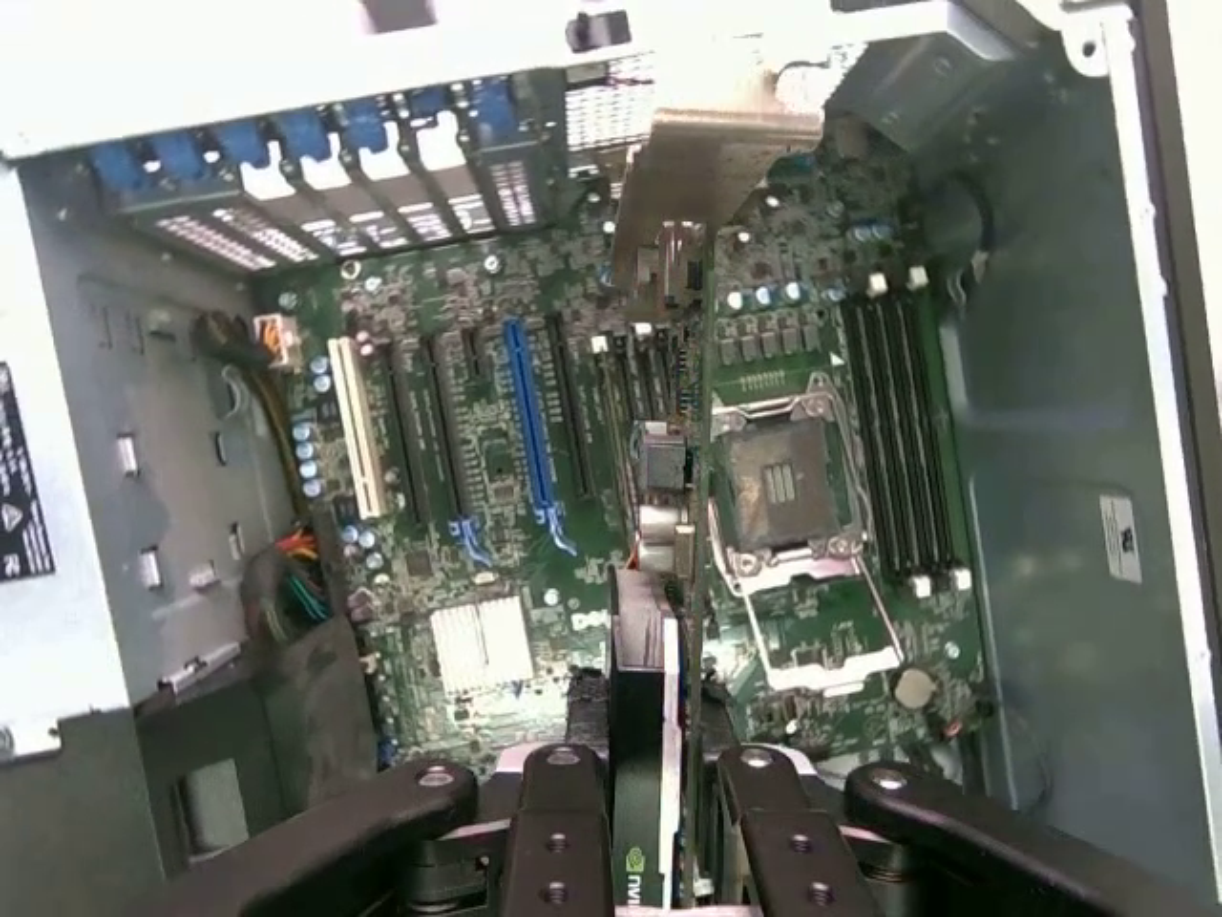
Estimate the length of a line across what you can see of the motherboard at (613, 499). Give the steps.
Actual span ~ 31.2 cm
Endpoints: (326, 569), (948, 419)
Apparent span = sqrt((948 - 326)**2 + (569 - 419)**2) = 640 px
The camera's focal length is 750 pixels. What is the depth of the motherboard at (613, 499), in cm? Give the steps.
Depth = focal length * actual span / apparent span = 750 * 31.2 / 640 = 36.6 cm
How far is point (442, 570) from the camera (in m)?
0.369
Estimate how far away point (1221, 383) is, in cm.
22.4
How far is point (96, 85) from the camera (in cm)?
21.0
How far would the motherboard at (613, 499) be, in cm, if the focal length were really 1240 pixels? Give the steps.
Depth = focal length * actual span / apparent span = 1240 * 31.2 / 640 = 60.5 cm
